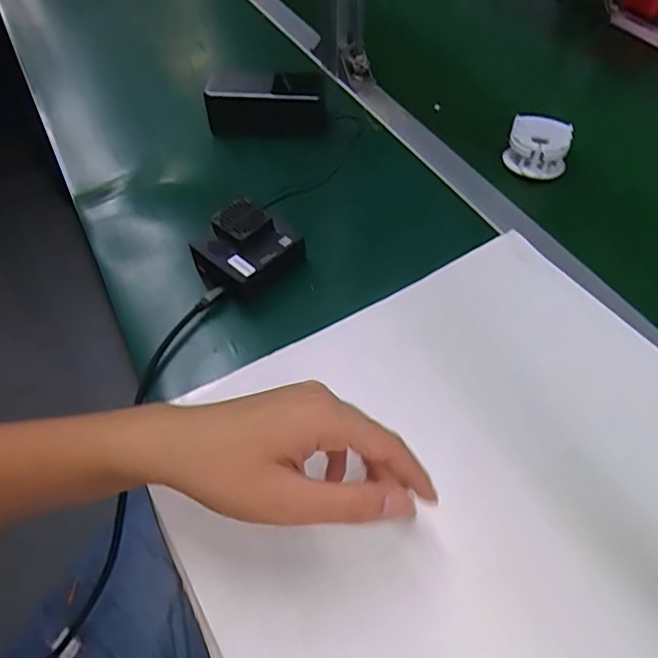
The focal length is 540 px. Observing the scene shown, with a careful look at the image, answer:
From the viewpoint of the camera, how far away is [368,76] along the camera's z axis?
2.245ft

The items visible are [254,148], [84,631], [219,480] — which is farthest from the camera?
[254,148]

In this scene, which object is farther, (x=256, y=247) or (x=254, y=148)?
(x=254, y=148)

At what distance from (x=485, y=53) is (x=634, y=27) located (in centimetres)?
26.4

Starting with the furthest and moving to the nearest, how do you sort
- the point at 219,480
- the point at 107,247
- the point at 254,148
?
the point at 254,148 → the point at 107,247 → the point at 219,480

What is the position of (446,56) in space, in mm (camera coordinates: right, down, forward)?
(231, -534, 1065)

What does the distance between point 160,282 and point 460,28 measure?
856 millimetres

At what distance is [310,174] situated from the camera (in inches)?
21.77

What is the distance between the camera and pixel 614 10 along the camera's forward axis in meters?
0.81

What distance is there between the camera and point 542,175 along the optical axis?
22.38 inches

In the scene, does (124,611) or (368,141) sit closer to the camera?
(124,611)

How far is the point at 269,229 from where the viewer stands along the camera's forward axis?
0.47 meters

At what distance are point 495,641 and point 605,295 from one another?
32.8 cm

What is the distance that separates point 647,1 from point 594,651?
34.40 inches

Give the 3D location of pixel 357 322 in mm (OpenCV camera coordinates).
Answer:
(24, -5, 456)

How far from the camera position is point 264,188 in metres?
0.56

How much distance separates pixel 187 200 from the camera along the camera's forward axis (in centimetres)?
58.6

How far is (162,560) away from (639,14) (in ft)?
3.19

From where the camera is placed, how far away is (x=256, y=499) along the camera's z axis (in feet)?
0.88

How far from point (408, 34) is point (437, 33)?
0.06 m

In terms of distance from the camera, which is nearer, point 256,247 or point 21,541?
point 256,247

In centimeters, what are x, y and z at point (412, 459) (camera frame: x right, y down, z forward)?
(4.7, 7.4, 30.8)

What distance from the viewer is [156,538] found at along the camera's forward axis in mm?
433
